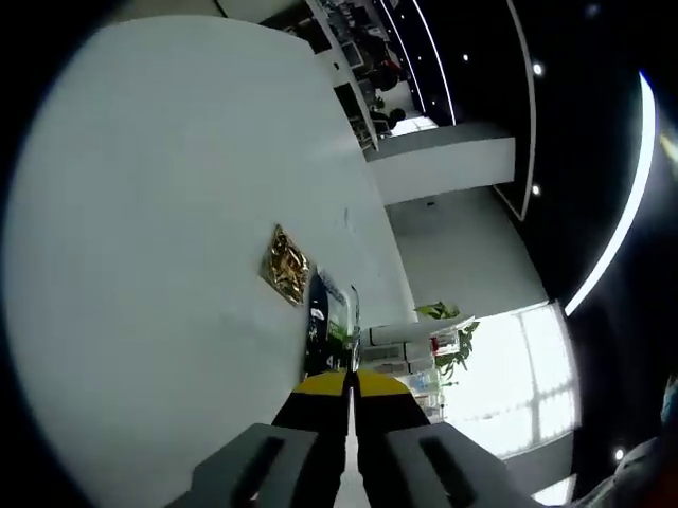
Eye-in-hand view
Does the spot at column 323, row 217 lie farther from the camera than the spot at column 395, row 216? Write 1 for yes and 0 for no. 0
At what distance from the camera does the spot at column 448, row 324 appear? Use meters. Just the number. 0.28
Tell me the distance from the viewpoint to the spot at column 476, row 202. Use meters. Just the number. 3.15
